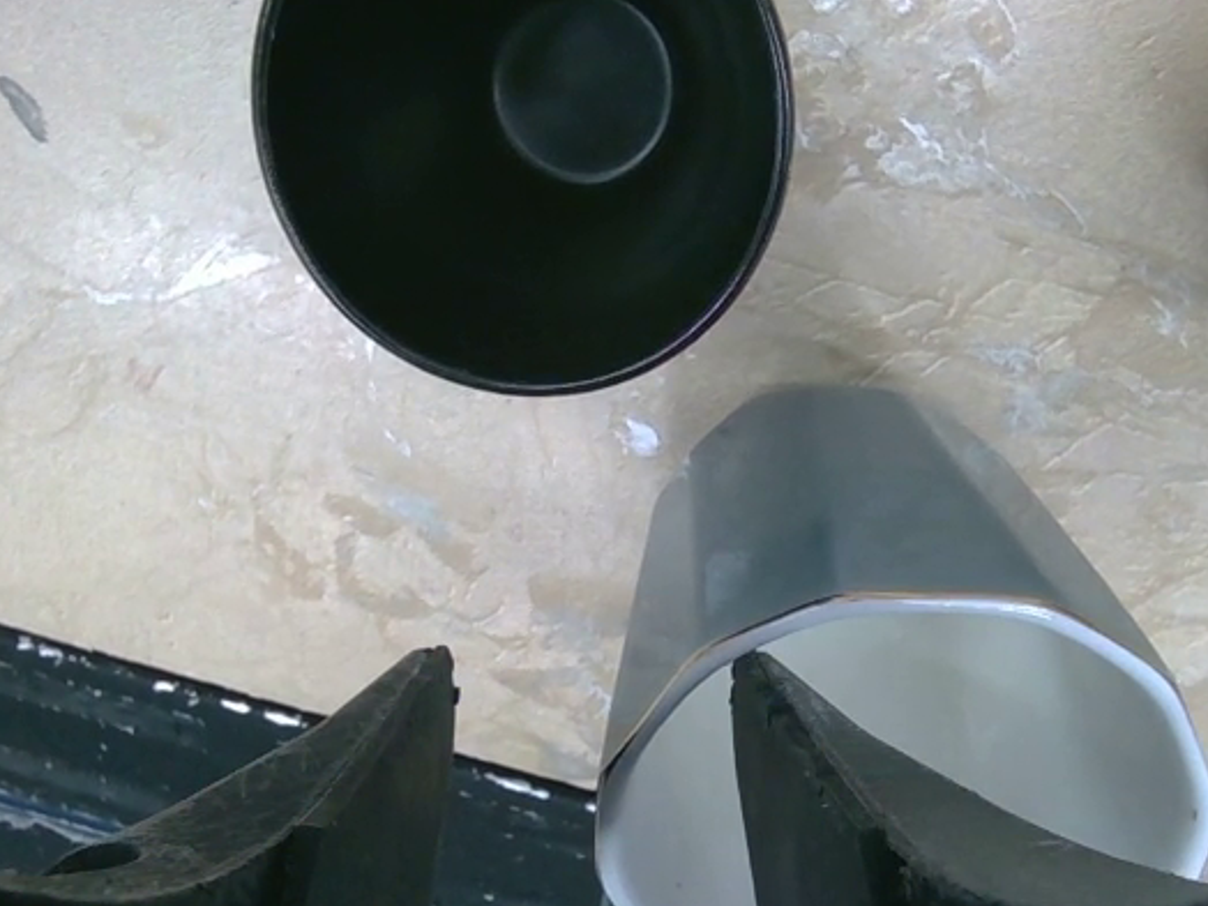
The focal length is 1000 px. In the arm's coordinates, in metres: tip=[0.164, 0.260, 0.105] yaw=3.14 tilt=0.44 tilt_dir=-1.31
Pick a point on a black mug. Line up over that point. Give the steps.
Black mug: at (526, 171)
Spot straight below the gripper: (641, 504)
Error right in the picture: about -0.022 m
Error up in the picture: about 0.075 m
Picture right, in the arm's axes = (cos(yaw), sin(yaw)) = (cos(3.14), sin(3.14)) = (-1.000, 0.002)
Picture up, in the arm's axes = (-sin(yaw), cos(yaw)) = (-0.002, -1.000)
Move = error right * picture right + error up * picture up = -0.022 * (-1.000, 0.002) + 0.075 * (-0.002, -1.000) = (0.022, -0.075) m
Goal = tip + move = (0.164, 0.260) + (0.022, -0.075) = (0.186, 0.185) m
Length of the move = sqrt(0.022^2 + (-0.075)^2) = 0.078 m
Lined up before moving (within 0.02 m)? 0.078 >= 0.02, so no
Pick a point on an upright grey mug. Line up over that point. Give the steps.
Upright grey mug: at (895, 563)
Spot straight below the gripper: (641, 504)
Error right in the picture: about 0.040 m
Error up in the picture: about 0.031 m (measured parallel to the ground, though from here the point appears below the landing spot)
Picture right, in the arm's axes = (cos(yaw), sin(yaw)) = (cos(3.14), sin(3.14)) = (-1.000, 0.002)
Picture up, in the arm's axes = (-sin(yaw), cos(yaw)) = (-0.002, -1.000)
Move = error right * picture right + error up * picture up = 0.040 * (-1.000, 0.002) + 0.031 * (-0.002, -1.000) = (-0.040, -0.031) m
Goal = tip + move = (0.164, 0.260) + (-0.040, -0.031) = (0.124, 0.229) m
Length of the move = sqrt((-0.040)^2 + (-0.031)^2) = 0.051 m
Lined up before moving (within 0.02 m)? 0.051 >= 0.02, so no
